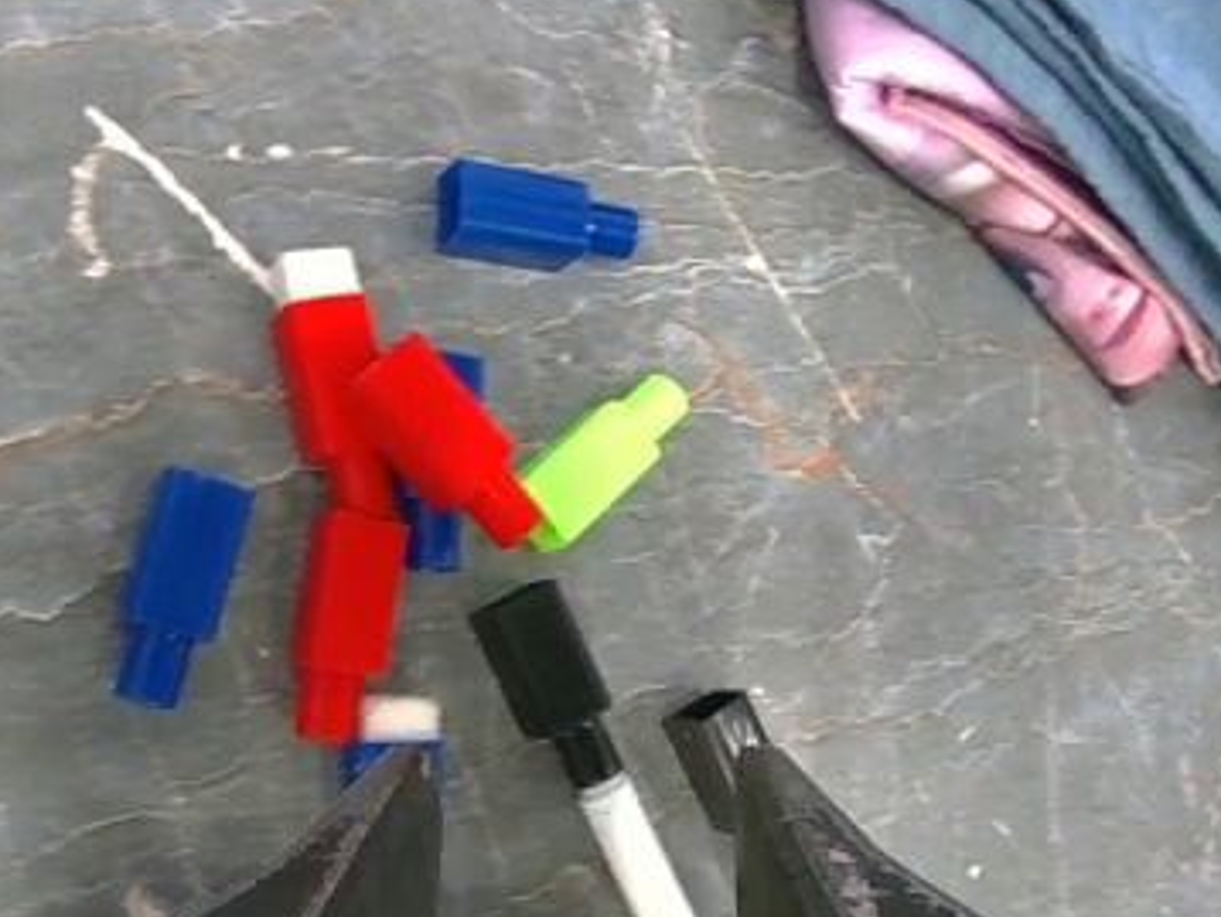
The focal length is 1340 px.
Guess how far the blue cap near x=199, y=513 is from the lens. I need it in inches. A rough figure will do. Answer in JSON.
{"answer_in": 7}
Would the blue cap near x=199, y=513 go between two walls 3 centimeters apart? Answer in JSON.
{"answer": true}
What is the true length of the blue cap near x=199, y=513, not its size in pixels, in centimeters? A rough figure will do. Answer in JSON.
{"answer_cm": 3}
